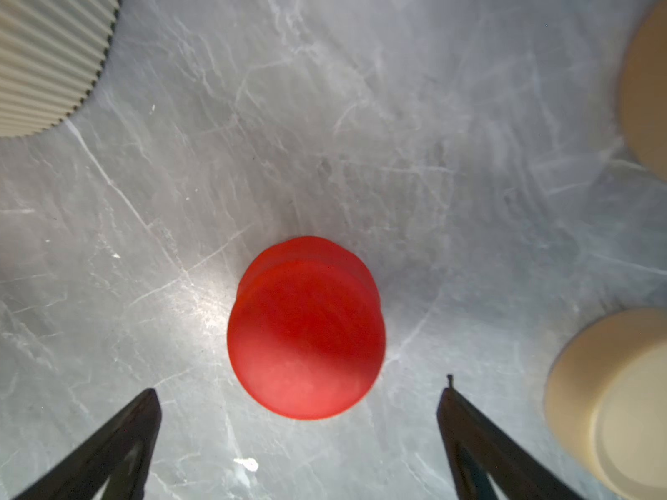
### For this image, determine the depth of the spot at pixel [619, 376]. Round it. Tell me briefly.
That's 13 centimetres.

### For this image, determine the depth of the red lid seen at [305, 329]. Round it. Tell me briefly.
That's 11 centimetres.

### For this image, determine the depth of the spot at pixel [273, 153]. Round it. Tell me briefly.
That's 13 centimetres.

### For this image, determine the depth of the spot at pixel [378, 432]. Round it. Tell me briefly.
That's 16 centimetres.

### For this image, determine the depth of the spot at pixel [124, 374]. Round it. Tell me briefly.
That's 14 centimetres.

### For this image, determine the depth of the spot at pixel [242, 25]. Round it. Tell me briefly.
That's 12 centimetres.

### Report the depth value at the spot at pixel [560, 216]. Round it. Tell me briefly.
The spot at pixel [560, 216] sits about 14 centimetres away.

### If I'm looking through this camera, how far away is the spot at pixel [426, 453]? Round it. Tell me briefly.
It's roughly 16 centimetres from the lens.

